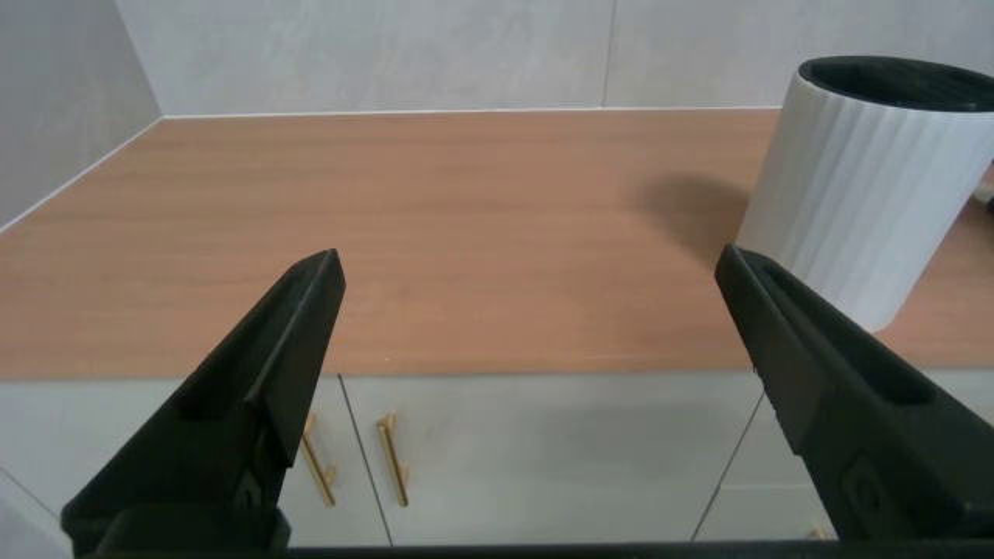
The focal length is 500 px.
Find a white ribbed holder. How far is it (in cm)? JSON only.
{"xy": [870, 187], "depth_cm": 36.6}
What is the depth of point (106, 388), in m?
0.461
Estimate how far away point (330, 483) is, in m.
0.563
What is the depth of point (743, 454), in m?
0.554
